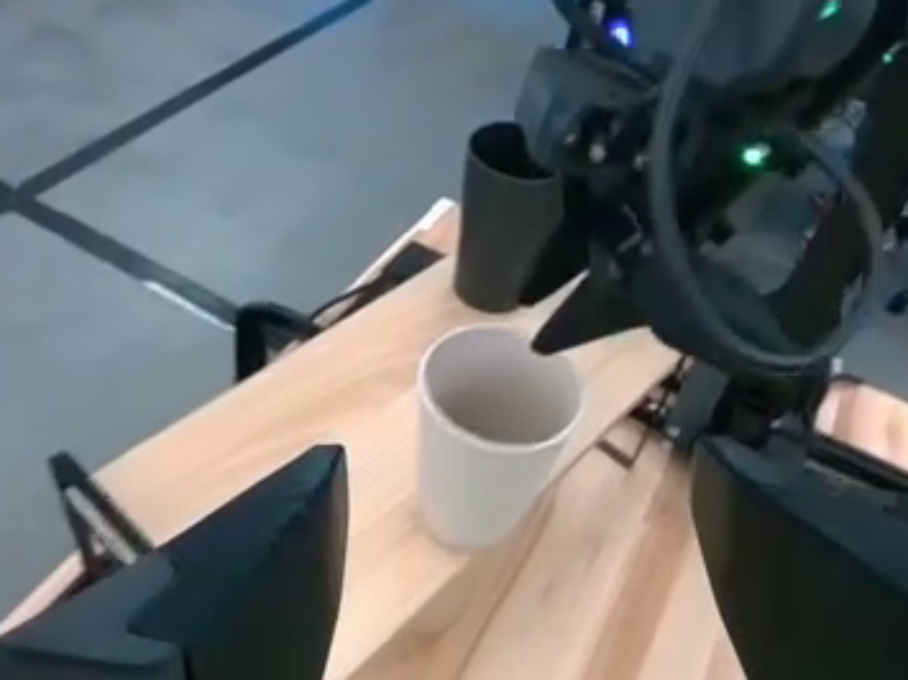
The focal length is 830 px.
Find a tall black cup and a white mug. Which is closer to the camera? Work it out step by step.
Tall black cup: pixel (510, 187), depth ≈ 55.5 cm
White mug: pixel (497, 389), depth ≈ 47.9 cm
Comparison: 47.9 < 55.5
Answer: white mug
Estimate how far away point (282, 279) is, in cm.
208.9
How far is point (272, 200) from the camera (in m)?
2.311
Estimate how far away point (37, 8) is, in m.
2.888
